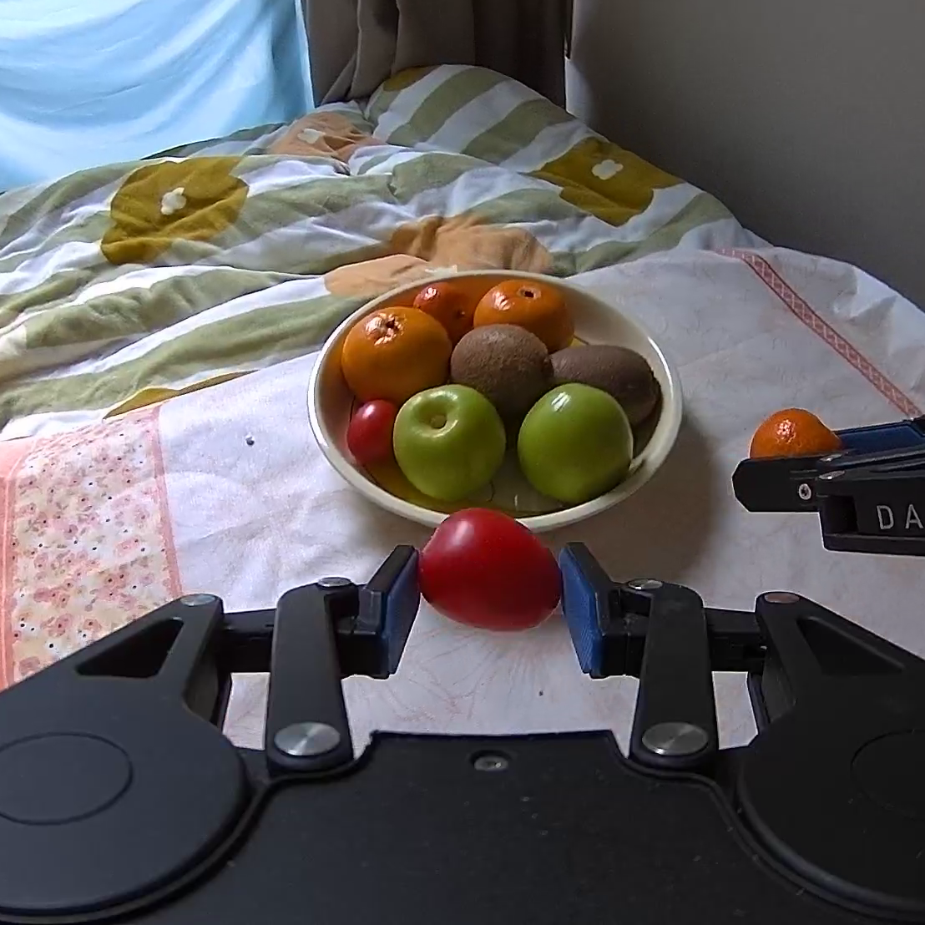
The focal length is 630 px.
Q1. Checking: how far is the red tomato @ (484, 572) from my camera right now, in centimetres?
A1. 13.8 cm.

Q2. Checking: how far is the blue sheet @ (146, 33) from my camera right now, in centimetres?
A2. 107.3 cm.

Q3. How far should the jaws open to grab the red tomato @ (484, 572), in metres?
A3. 0.034 m.

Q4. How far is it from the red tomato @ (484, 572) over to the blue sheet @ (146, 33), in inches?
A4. 60.6 in.

